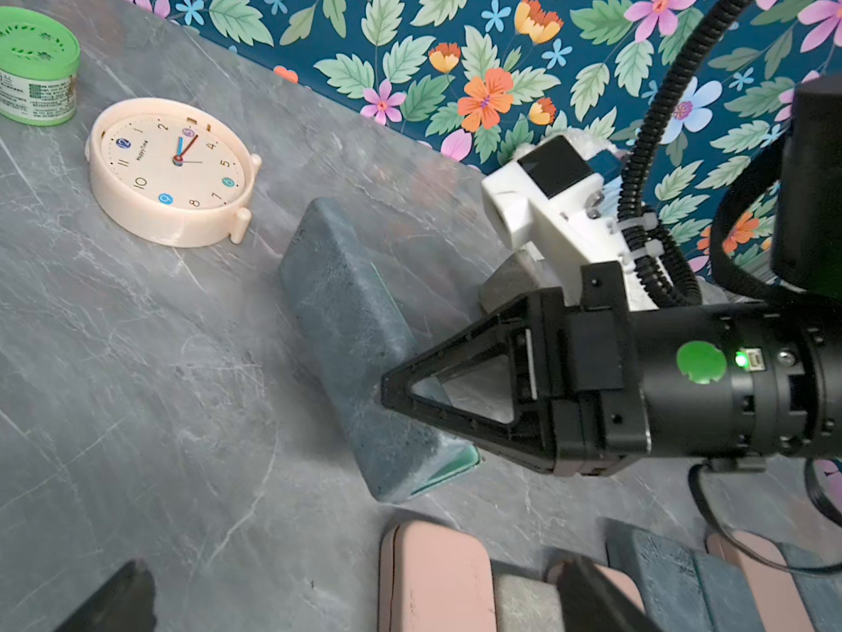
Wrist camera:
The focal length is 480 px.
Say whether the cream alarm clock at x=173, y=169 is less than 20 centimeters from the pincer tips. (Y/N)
N
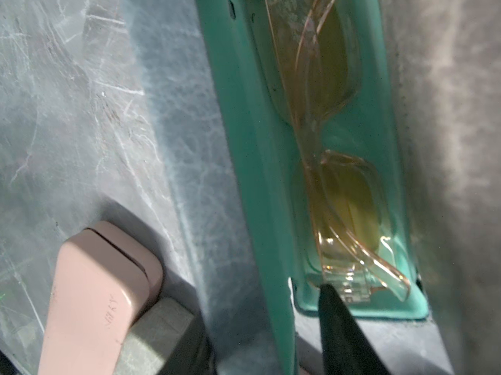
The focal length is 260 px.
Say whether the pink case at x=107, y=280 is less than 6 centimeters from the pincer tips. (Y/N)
N
